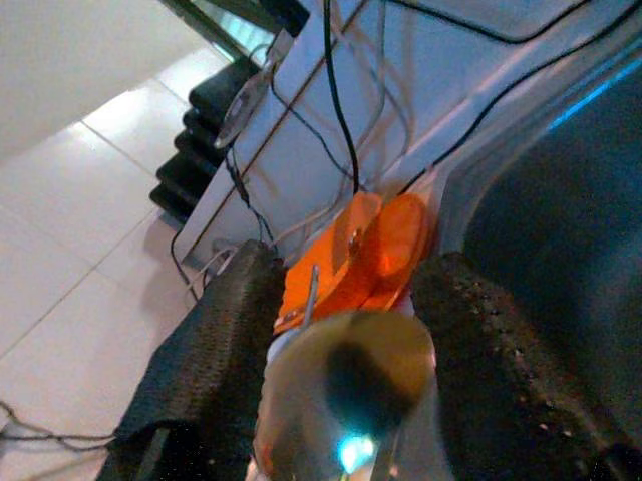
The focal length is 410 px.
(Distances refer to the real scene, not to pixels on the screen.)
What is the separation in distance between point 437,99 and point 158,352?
0.451m

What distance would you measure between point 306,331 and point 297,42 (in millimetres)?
425

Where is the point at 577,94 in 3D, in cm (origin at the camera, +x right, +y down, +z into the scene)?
(21.5, -12.0, 33.3)

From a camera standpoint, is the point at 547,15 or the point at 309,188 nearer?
the point at 547,15

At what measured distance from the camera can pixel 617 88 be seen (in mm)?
308

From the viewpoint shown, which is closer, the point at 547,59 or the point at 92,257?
the point at 547,59

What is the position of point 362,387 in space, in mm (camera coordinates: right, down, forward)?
(11, 37, 101)

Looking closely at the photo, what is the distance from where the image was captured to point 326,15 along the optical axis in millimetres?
401

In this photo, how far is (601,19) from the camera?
344 mm

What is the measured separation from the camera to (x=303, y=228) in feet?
2.214

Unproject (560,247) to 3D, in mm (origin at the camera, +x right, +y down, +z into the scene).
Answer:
(218, 8, 362)

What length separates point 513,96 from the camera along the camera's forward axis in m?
0.414

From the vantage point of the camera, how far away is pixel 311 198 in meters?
0.617

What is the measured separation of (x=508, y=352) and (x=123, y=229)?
2.958ft

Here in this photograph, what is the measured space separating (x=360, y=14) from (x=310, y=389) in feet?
1.339

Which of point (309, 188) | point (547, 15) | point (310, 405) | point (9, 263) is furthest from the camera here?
point (9, 263)

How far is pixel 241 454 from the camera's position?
0.217ft

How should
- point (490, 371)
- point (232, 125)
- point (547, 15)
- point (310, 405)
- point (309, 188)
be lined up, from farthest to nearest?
point (309, 188), point (232, 125), point (547, 15), point (310, 405), point (490, 371)

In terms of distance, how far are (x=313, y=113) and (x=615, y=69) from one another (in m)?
0.311

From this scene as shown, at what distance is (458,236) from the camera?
14.06 inches

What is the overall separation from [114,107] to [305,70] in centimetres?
68.5

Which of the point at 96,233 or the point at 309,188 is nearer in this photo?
the point at 309,188

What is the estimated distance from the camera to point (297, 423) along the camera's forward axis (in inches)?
3.99
